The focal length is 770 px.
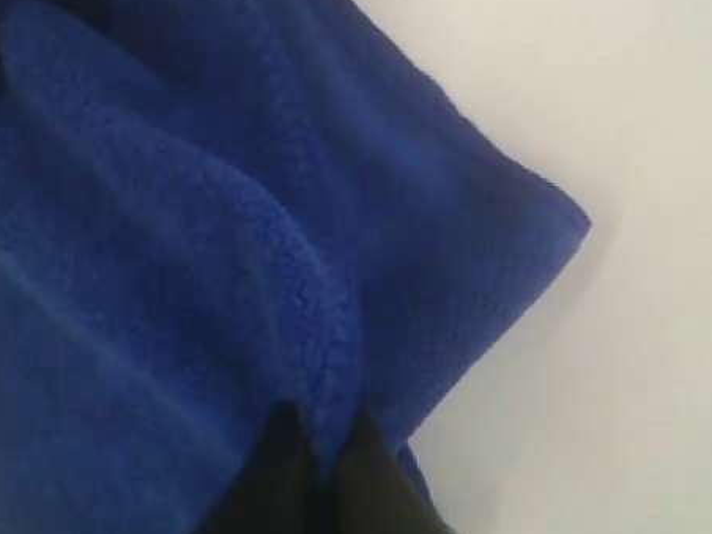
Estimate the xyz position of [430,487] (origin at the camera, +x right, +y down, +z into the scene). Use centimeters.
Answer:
(1.9, 5.7, 20.2)

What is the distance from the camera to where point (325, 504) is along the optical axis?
0.099m

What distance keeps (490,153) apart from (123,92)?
0.288ft

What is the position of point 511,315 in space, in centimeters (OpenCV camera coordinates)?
(3.6, 1.1, 18.1)

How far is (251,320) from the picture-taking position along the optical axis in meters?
0.146

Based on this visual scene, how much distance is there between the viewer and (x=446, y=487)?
201mm

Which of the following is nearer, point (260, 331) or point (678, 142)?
point (260, 331)

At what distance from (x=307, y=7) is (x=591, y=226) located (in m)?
0.088

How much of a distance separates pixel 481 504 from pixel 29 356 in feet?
0.382

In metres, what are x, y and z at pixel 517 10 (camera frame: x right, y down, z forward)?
(0.041, -0.065, 0.200)

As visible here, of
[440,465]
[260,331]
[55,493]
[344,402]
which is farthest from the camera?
[440,465]

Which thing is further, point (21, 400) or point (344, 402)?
point (21, 400)

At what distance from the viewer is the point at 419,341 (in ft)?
0.584

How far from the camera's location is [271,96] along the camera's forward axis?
176 millimetres

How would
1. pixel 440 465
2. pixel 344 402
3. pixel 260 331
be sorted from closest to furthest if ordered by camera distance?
pixel 344 402 → pixel 260 331 → pixel 440 465

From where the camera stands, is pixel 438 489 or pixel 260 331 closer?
pixel 260 331

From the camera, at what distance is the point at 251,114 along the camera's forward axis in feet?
0.577

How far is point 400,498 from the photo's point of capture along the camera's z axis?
8.9 centimetres

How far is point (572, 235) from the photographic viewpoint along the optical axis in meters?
0.179

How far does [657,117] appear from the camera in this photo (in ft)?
0.644

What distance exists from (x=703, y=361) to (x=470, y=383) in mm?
56

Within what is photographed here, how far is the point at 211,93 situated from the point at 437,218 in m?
0.060
